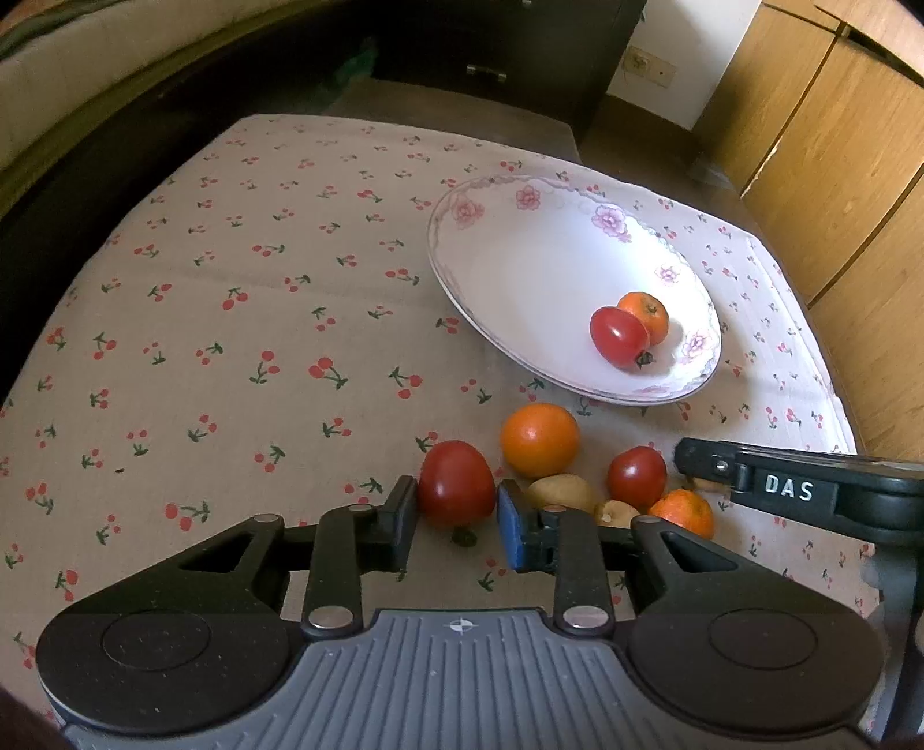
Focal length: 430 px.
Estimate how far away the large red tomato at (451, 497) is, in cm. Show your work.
Actual size ≈ 3.2 cm
Endpoints: (434, 526), (479, 450)
Size in the image = √((479 - 434)² + (526 - 450)²) = 88 px
Distance = focal length · actual size / size in the image = 430 · 3.2 / 88 = 15.6 cm
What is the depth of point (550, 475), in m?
0.178
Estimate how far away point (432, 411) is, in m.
0.200
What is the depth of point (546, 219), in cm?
28.7
